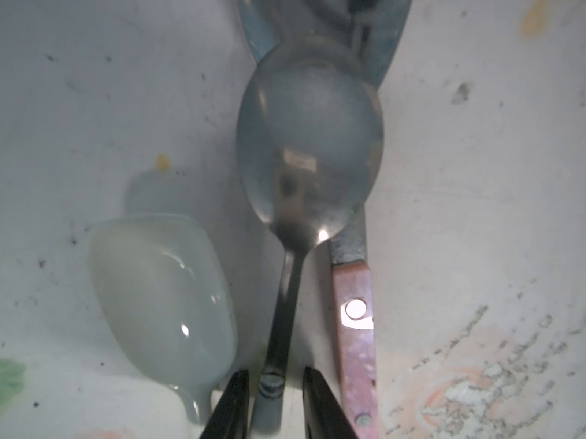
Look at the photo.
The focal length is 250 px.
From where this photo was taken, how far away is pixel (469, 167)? The camera is separated from pixel (469, 167) by 8.1 centimeters.
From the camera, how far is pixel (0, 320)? From the lens, pixel (0, 320) is about 7.8 centimeters away.
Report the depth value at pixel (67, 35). The distance from the camera to pixel (67, 35) comes out to 6.3 centimeters.
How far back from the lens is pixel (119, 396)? Measured from the camera, pixel (119, 396) is 9.0 centimeters away.
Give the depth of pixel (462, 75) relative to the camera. Pixel (462, 75) has a depth from the camera of 7.4 centimeters.
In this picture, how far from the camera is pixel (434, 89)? The depth of pixel (434, 89) is 7.5 centimeters.
